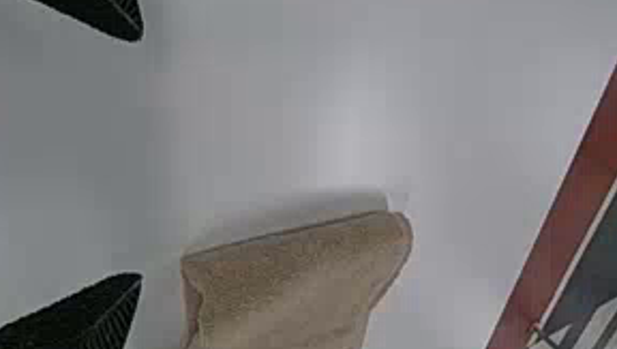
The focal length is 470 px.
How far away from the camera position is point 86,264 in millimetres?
268

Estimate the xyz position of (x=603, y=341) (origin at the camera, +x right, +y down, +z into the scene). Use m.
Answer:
(3.026, 1.717, 4.679)

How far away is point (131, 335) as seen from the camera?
31.2cm

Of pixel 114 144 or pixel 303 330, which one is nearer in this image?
pixel 114 144

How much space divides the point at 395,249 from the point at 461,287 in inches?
8.54

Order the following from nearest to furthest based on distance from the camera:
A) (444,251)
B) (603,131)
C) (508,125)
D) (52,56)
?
(52,56) < (508,125) < (444,251) < (603,131)

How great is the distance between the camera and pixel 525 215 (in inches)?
19.98

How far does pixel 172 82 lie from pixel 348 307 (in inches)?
9.16

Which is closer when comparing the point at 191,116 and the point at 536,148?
the point at 191,116

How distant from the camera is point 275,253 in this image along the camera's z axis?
11.97 inches

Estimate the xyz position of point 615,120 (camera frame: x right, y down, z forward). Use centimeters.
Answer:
(162.5, -28.3, 236.6)

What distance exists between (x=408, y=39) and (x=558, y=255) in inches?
123.71

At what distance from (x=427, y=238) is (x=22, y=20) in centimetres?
35.6

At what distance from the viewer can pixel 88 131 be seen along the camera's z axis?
230 millimetres

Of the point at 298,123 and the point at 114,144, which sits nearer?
the point at 114,144

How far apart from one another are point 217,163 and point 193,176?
0.015 meters

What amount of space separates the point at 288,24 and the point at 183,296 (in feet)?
0.629

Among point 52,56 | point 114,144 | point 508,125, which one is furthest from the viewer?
point 508,125

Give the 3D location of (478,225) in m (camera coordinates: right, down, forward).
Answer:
(0.174, 0.052, 0.468)

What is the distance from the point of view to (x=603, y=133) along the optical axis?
93.45 inches

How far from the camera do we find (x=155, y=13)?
21.6 centimetres

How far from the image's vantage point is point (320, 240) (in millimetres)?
320

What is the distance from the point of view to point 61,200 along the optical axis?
0.789 ft
